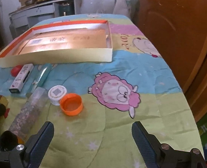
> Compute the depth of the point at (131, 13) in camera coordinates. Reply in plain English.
The camera is 1376 mm from the point at (131, 13).
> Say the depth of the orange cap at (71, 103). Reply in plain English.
The camera is 154 mm from the orange cap at (71, 103).
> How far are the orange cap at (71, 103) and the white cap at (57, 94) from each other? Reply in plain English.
26 mm or so.
